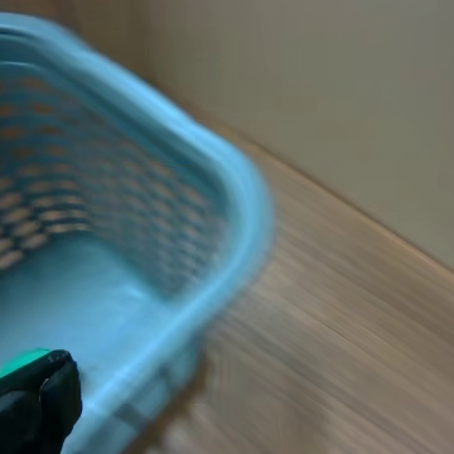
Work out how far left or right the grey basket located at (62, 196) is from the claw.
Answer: 22.6 centimeters left.
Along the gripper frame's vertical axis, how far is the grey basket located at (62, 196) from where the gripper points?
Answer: 8.6 centimeters down.
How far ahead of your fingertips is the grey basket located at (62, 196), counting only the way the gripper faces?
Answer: 32.7 centimeters.
